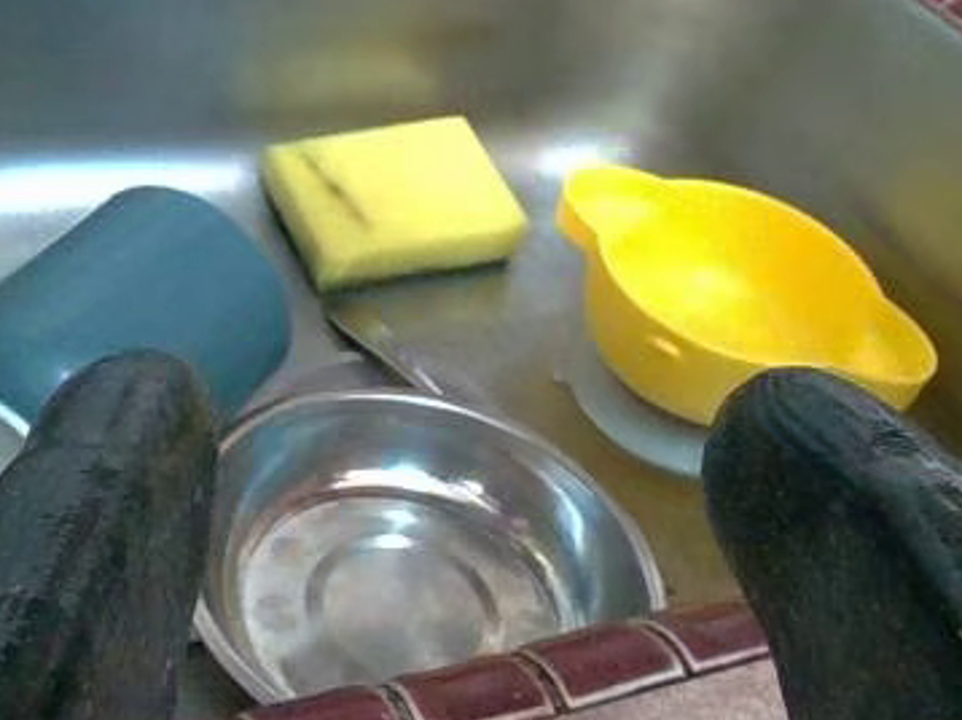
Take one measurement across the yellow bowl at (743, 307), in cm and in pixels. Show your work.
Real span ≈ 11.5 cm
Edges: (587, 283), (924, 336)
Span in the image = √((924 − 587)² + (336 − 283)²) = 341 px
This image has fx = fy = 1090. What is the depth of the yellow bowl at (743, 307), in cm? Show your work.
Depth = focal length × real span ÷ span in the image = 1090 × 11.5 ÷ 341 = 36.8 cm
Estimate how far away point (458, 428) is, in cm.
35.0
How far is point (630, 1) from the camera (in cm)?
45.2
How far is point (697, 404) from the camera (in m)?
0.364
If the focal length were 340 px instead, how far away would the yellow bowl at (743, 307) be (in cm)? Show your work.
Depth = focal length × real span ÷ span in the image = 340 × 11.5 ÷ 341 = 11.5 cm
